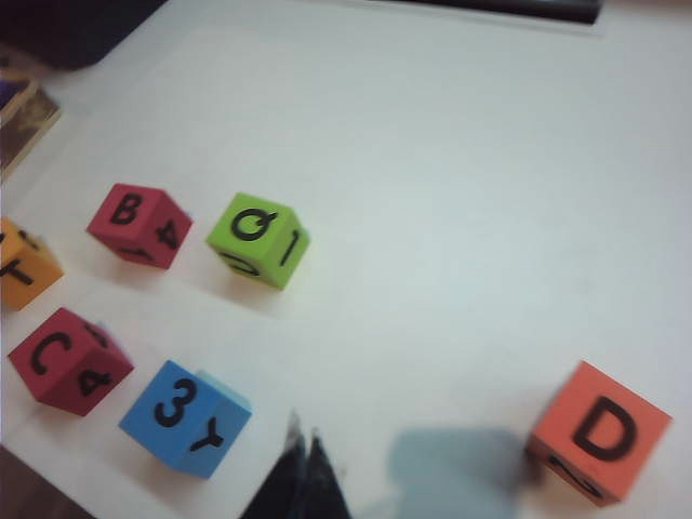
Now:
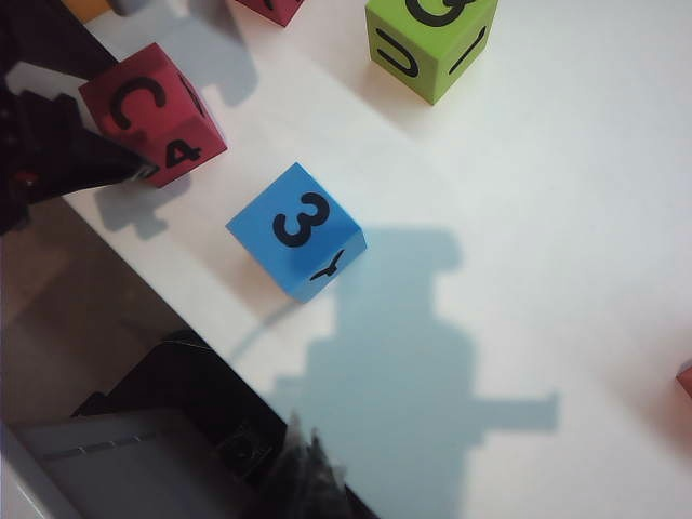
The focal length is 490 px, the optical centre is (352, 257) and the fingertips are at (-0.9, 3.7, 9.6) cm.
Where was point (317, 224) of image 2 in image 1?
[188, 402]
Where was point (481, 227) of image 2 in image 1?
[334, 367]
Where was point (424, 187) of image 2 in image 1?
[287, 351]
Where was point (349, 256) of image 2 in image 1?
[233, 425]
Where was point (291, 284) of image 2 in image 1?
[172, 458]
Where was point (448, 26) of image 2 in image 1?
[262, 237]
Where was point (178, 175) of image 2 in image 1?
[98, 400]
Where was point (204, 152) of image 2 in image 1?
[114, 376]
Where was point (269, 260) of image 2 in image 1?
[154, 443]
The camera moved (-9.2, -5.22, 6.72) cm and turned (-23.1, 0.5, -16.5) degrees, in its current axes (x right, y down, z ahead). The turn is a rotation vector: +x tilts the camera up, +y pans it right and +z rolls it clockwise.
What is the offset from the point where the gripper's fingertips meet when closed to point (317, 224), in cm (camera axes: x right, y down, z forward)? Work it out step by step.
Match in image 1: (188, 402)
Lens distortion: small
Without the rotation = (188, 402) rotated by (23.1, -0.5, 16.5) degrees = (180, 151)
Disparity in x = 180 - 317 = -137 px
Pixels from centre = 180 - 352 = -172 px
Depth = (focal length * move right - pixels from centre * move ahead) / disparity = (490 * (-9.2) - (-172) * 6.72) / (-137) = (-4508 - (-1155.84)) / (-137) = -3352.16 / (-137) = 24.5 cm
Right of the camera = (x - centre x) * depth / focal length = (317 - 352) * 24.5 / 490 = -1.8 cm
Down from the camera = (y - centre y) * depth / focal length = (224 - 257) * 24.5 / 490 = -1.6 cm
From the fingertips = (right, down, depth) - fingertips = (-1.8, -1.6, 24.5) - (-0.9, 3.7, 9.6) = (-0.9, -5.3, 14.9) cm
Between the fingers? no
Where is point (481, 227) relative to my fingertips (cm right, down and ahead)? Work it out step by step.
Match in image 1: (334, 367)
Lens distortion: small
Without the rotation = (334, 367) rotated by (23.1, -0.5, 16.5) degrees = (328, 159)
Disparity in x = 328 - 481 = -153 px
Pixels from centre = 328 - 352 = -24 px
Depth = (focal length * move right - pixels from centre * move ahead) / disparity = (490 * (-9.2) - (-24) * 6.72) / (-153) = (-4508 - (-161.28)) / (-153) = -4346.72 / (-153) = 28.4 cm
Right of the camera = (x - centre x) * depth / focal length = (481 - 352) * 28.4 / 490 = 7.5 cm
Down from the camera = (y - centre y) * depth / focal length = (227 - 257) * 28.4 / 490 = -1.7 cm
From the fingertips = (right, down, depth) - fingertips = (7.5, -1.7, 28.4) - (-0.9, 3.7, 9.6) = (8.4, -5.4, 18.8) cm
Between the fingers? no
